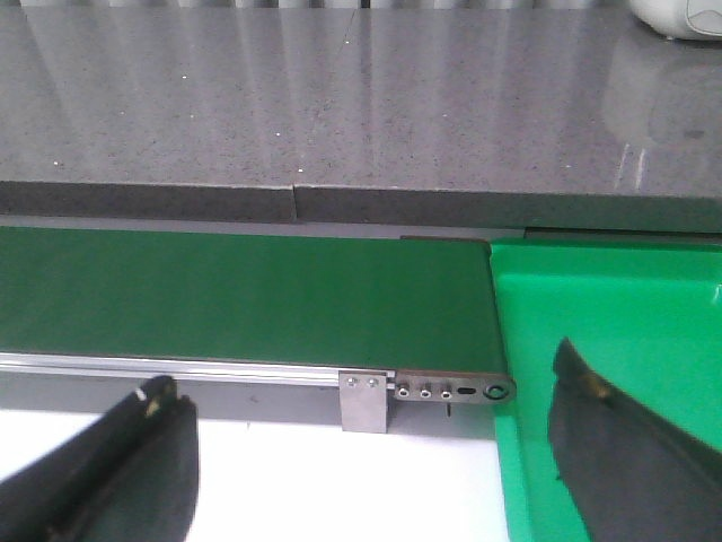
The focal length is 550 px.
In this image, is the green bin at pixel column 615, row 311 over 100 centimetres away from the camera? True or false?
false
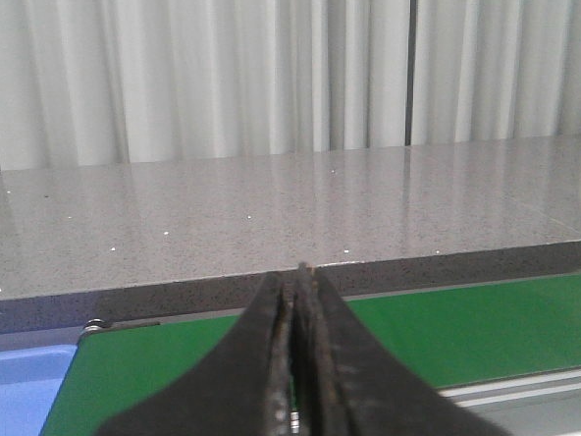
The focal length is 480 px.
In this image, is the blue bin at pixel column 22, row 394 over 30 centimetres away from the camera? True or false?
true
